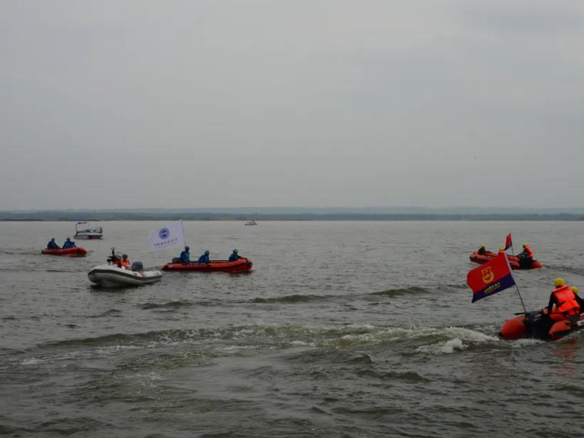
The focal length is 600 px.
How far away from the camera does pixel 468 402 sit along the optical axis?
12116 mm

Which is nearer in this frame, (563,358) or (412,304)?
(563,358)

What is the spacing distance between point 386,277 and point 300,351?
20.9 metres

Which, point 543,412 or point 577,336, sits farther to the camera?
point 577,336

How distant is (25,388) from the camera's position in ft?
42.2

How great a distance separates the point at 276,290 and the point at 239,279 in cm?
555

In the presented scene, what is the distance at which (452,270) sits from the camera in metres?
40.8

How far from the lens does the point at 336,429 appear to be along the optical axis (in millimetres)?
10644

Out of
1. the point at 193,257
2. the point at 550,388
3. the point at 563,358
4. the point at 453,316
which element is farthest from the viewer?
the point at 193,257

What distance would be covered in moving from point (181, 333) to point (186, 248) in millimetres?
20490

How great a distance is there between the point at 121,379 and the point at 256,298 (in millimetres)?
13506

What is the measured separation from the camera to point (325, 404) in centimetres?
1199

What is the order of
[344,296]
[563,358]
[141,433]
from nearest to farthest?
[141,433] → [563,358] → [344,296]

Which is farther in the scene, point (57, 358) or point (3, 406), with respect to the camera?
point (57, 358)

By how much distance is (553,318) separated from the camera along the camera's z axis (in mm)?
17503

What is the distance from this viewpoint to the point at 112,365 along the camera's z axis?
1483cm

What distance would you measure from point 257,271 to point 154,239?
831 cm

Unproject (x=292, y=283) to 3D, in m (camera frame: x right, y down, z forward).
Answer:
(0.03, 3.61, 33.57)

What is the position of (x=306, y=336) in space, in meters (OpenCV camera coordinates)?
(0.44, 3.56, 18.13)

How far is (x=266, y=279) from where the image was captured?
35.6m

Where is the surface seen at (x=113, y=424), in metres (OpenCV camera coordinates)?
(-3.21, 3.69, 10.87)

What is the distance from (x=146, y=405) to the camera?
11854mm

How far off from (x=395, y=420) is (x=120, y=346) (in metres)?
8.97
